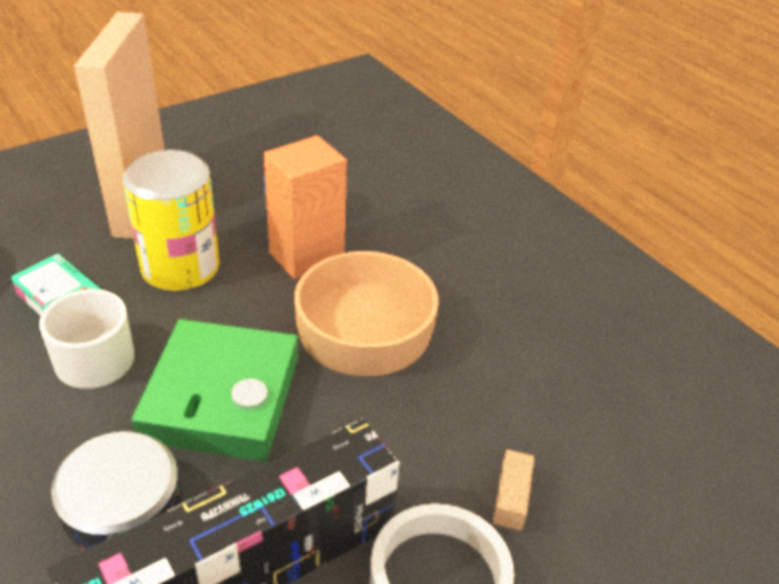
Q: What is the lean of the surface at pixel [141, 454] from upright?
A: Around 90 degrees
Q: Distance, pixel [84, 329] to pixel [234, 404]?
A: Around 17.3 centimeters
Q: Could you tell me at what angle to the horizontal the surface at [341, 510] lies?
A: Around 90 degrees
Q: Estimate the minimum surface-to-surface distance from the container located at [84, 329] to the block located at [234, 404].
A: Around 3.3 centimeters
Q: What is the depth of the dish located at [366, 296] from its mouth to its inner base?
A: Around 3.3 centimeters
